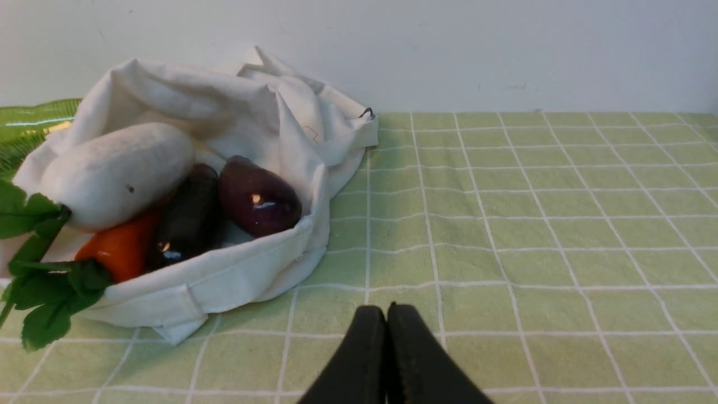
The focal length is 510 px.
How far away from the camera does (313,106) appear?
0.487 metres

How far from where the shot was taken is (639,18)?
51.5 cm

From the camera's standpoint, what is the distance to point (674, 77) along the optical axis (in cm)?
55.4

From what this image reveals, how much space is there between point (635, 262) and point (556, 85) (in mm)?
261

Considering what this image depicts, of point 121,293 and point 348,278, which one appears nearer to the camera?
point 121,293

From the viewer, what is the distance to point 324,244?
39.1 centimetres

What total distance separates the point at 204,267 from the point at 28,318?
0.093 m

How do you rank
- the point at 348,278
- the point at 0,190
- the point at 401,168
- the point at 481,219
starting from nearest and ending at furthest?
1. the point at 0,190
2. the point at 348,278
3. the point at 481,219
4. the point at 401,168

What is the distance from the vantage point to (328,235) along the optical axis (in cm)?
40.3

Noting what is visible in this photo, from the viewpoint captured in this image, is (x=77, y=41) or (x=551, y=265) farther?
(x=77, y=41)

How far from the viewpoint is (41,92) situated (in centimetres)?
59.9

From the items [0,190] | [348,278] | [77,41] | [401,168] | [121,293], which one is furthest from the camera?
[77,41]

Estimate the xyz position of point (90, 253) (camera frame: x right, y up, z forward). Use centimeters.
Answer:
(-16.9, -2.6, 31.0)

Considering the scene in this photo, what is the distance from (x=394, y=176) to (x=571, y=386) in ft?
0.818

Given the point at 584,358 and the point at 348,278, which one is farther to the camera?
the point at 348,278

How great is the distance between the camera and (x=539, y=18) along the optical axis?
20.52 inches

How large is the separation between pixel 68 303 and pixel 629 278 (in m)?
0.356

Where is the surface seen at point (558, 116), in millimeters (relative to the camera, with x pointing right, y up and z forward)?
(214, 107, 579)

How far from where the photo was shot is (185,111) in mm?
423

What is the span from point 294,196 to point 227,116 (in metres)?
0.133

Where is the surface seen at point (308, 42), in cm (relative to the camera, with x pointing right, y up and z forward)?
(-6.6, 18.2, 55.0)

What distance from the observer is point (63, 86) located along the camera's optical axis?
0.594 m

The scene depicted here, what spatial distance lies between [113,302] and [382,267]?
177 millimetres
